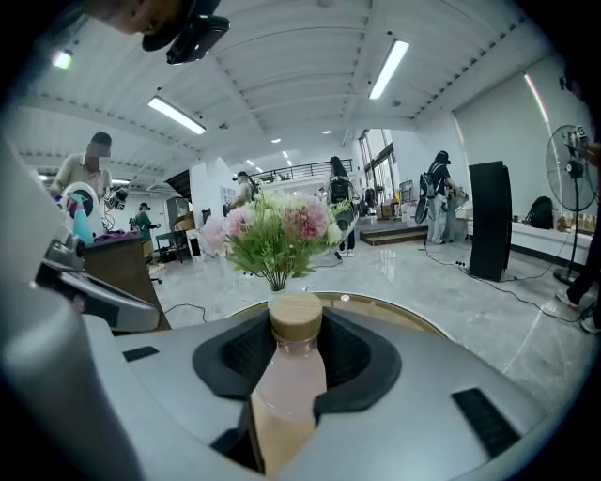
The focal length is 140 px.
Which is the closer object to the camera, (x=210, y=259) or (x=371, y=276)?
(x=371, y=276)

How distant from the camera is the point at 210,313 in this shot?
1065 mm

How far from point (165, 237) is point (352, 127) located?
550.4 cm

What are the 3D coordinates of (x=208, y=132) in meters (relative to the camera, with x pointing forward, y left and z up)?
(2.357, 1.965, 2.286)

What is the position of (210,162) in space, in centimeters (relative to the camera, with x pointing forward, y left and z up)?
(307.9, 226.5, 196.5)

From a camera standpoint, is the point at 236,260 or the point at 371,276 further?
the point at 371,276

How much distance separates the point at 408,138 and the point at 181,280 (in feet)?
19.506

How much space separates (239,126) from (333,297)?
3554 mm

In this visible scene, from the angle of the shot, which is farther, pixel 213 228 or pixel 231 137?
pixel 231 137

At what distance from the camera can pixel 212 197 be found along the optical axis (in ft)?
10.496

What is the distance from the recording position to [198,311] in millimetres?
1090

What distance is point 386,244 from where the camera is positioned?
2343 millimetres

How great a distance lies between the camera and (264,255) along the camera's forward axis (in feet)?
0.748

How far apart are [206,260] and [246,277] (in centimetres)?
193.0

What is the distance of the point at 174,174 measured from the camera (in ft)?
10.383

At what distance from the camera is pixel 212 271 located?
7.322 feet

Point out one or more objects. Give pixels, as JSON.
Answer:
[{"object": "small container", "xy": [286, 380]}]

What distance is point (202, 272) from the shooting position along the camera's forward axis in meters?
2.190
